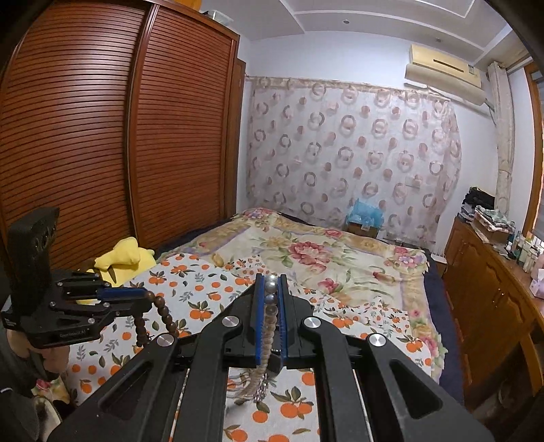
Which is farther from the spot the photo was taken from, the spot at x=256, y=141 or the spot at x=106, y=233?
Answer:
spot at x=256, y=141
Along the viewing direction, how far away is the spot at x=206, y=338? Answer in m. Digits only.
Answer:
0.07
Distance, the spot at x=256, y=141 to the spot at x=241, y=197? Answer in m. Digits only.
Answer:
0.72
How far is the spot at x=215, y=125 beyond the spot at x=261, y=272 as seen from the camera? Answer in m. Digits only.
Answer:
0.28
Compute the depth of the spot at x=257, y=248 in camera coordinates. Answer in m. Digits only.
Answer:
1.22
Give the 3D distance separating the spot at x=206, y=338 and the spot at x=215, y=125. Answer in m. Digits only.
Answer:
1.39
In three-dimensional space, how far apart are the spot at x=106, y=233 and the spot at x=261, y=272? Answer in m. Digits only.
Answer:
0.77
